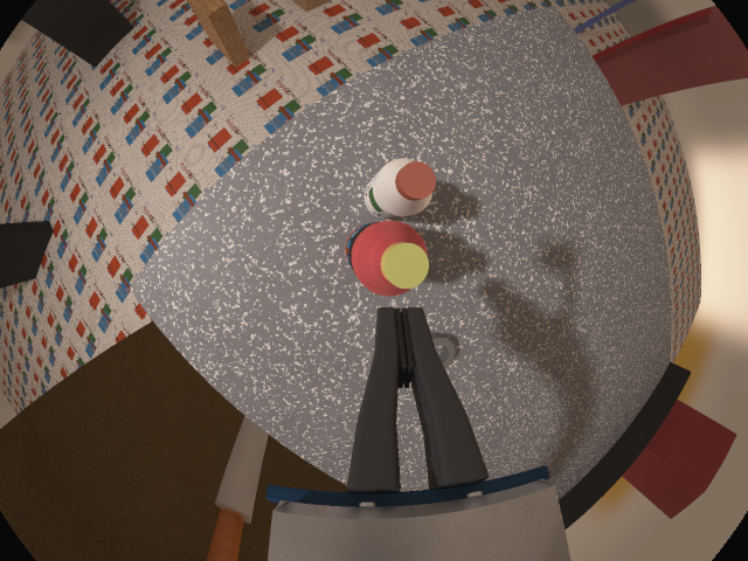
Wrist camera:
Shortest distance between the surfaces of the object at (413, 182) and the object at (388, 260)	8 mm
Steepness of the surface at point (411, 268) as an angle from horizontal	0°
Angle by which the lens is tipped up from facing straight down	14°
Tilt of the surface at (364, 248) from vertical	31°
